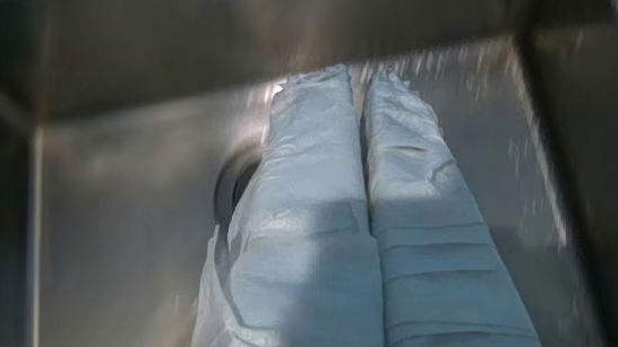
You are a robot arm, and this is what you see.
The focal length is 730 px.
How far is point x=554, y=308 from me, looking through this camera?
About 57.5 cm.

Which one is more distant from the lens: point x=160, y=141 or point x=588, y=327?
Point x=160, y=141.

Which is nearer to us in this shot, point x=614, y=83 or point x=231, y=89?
Point x=614, y=83.

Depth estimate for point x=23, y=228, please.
About 64.9 cm.

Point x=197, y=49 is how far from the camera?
About 61.0 cm.

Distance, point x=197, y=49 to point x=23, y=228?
About 22.8 cm.

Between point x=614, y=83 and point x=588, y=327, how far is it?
About 19.9 cm.

